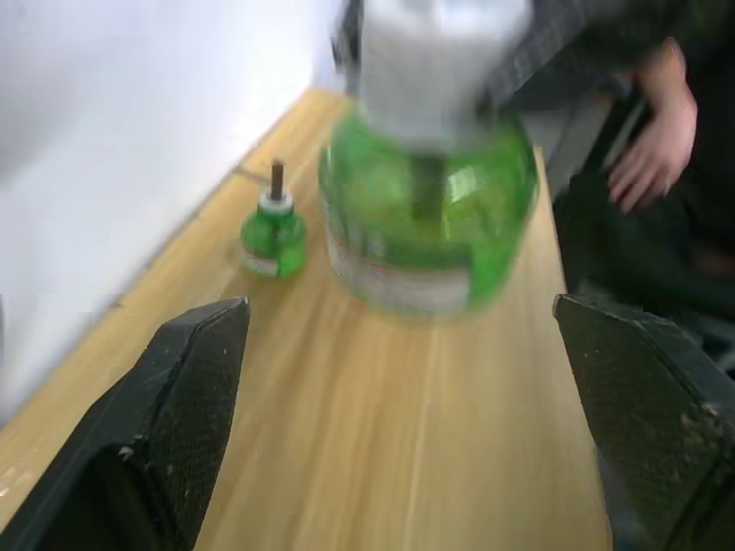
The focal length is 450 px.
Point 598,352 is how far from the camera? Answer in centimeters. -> 8.6 cm
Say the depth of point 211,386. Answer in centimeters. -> 7.7 cm
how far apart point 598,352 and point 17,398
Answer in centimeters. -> 26.3 cm
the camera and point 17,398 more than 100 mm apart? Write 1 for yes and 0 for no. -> 1
